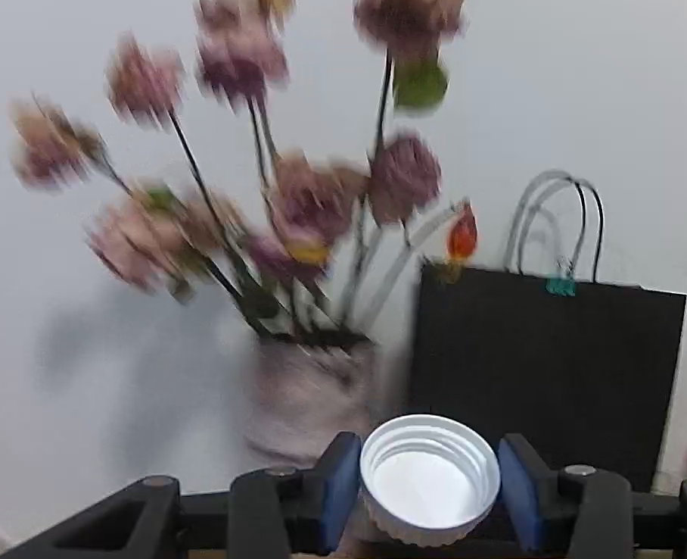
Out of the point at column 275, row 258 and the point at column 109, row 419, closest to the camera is the point at column 275, row 258.
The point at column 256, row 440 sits 51.8 centimetres from the camera.
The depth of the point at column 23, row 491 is 69.9 centimetres.
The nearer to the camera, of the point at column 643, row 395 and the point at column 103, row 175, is the point at column 643, row 395.
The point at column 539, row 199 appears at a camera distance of 58.0 centimetres.
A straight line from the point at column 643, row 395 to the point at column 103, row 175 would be 65.3 centimetres long.
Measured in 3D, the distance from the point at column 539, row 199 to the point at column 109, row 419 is 58.3 centimetres.
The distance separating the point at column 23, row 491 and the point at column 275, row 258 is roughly 61.0 centimetres.
